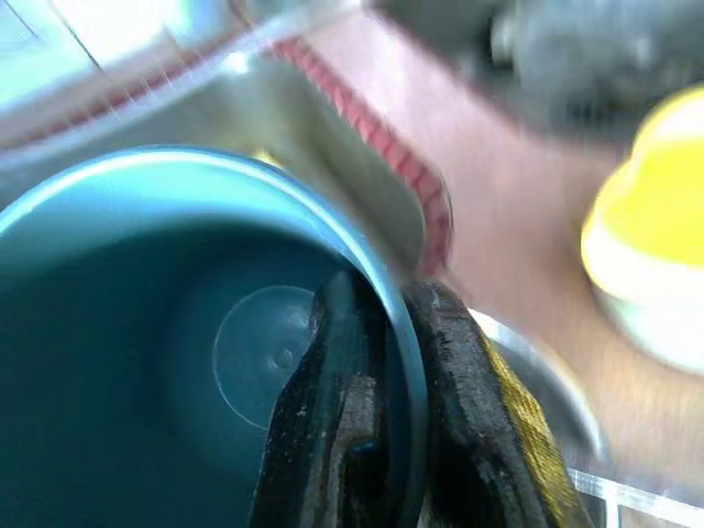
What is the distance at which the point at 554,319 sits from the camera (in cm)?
21.8

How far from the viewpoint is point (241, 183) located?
73mm

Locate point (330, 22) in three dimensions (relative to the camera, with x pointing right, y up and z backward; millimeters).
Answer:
(-22, 217, -399)

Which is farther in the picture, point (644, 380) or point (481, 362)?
point (644, 380)

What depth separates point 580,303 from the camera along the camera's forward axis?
0.220m

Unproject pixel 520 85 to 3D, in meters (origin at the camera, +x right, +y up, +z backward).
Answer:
(0.185, 0.196, -0.489)

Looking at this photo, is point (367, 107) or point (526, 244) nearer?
point (526, 244)

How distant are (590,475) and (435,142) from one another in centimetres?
21.2

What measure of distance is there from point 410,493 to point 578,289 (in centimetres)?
19.3

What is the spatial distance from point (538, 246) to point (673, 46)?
0.420m

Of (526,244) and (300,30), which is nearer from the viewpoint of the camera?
(526,244)

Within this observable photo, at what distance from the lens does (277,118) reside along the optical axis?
0.448 meters

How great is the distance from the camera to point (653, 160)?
0.182 m

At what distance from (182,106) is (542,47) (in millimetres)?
379

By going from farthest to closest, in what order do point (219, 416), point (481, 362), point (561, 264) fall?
1. point (561, 264)
2. point (219, 416)
3. point (481, 362)

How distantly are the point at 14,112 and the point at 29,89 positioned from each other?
26 mm

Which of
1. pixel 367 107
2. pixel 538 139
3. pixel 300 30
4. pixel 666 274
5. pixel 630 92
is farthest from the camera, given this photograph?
pixel 630 92

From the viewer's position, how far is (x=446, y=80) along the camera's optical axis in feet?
1.074

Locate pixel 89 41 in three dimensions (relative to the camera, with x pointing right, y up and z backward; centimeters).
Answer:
(-25.1, 20.9, -41.7)

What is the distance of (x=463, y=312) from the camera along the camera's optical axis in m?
0.075

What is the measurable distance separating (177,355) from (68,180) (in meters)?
0.075

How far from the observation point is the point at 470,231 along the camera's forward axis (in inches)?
10.04

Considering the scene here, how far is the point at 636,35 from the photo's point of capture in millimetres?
431
